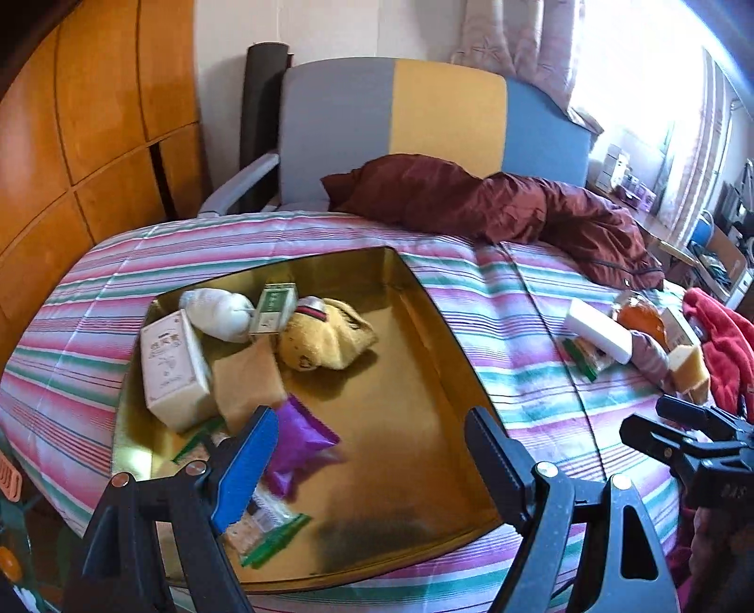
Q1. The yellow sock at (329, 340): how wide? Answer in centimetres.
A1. 6.4

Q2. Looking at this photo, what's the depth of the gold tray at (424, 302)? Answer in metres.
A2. 0.258

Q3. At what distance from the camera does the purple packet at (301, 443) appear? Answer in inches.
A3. 6.9

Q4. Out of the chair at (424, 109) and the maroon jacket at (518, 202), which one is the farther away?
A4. chair

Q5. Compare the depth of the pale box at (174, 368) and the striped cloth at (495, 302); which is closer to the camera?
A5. pale box

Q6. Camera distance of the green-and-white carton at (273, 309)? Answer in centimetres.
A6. 26.4

